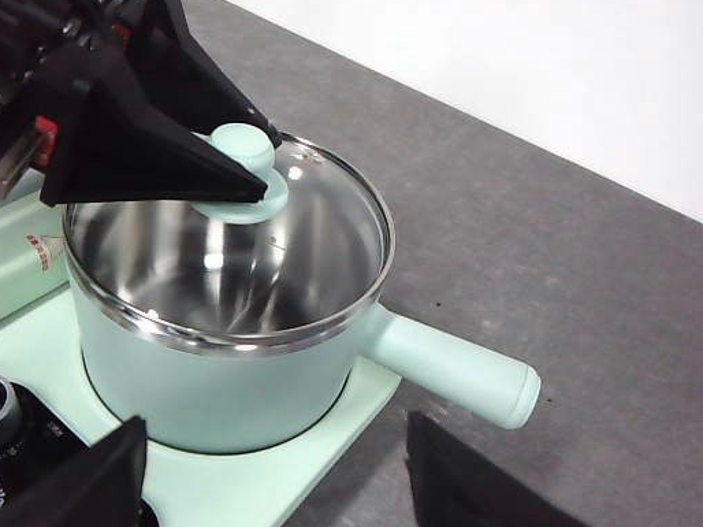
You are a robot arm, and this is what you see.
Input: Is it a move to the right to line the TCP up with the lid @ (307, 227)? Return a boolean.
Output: True
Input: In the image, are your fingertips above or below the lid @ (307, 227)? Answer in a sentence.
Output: In the image, the fingertips are below the lid @ (307, 227).
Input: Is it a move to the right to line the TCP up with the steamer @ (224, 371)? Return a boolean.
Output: False
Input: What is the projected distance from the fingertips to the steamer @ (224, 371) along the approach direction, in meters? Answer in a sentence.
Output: The forward distance from the fingertips along the approach axis to the steamer @ (224, 371) is 0.122m.
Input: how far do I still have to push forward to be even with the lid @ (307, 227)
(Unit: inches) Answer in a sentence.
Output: The approach-axis offset between the TCP and the lid @ (307, 227) is 8.2in.
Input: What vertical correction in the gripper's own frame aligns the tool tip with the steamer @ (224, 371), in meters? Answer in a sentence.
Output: The up/down offset of the steamer @ (224, 371) from the tool axis, in the gripper's frame, is 0.053m down.
